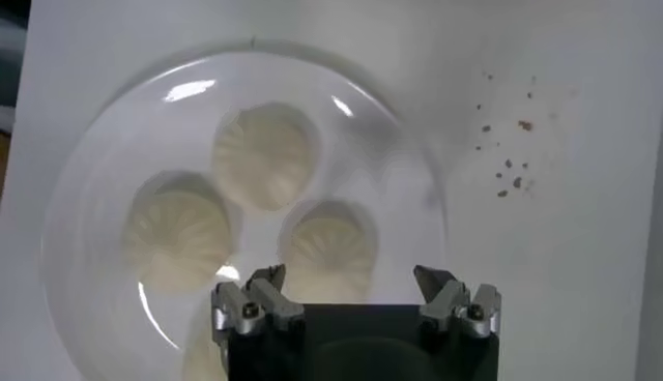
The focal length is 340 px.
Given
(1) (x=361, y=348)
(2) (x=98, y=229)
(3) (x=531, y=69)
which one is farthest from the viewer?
(3) (x=531, y=69)

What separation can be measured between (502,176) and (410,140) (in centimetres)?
10.8

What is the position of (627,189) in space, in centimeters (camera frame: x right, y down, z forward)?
(29.4, -0.5, 34.2)

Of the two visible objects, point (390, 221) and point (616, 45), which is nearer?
point (390, 221)

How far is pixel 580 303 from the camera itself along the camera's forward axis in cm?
33.6

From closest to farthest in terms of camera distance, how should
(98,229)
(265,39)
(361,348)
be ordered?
(361,348), (98,229), (265,39)

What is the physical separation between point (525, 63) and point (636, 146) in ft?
0.47

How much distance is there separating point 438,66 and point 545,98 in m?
0.11

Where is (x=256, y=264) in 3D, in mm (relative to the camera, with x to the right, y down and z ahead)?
(-68, 60, 295)

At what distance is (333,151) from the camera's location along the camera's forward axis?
29.7 cm

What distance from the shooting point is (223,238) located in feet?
0.95

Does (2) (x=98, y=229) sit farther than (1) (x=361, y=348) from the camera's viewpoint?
Yes

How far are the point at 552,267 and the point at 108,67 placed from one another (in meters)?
0.44

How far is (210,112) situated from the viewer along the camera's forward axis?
0.28 metres

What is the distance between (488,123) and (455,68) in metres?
0.06

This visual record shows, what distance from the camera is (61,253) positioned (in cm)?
25.8

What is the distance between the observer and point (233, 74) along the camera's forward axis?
0.27 m

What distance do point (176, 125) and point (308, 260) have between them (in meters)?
0.16

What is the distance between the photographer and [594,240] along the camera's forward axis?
0.34 metres

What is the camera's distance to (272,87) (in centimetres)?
28.1

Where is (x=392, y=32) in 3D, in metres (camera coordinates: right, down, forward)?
(0.052, -0.148, 0.314)

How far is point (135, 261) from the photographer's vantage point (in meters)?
0.28

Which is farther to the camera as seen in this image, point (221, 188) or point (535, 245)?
point (535, 245)
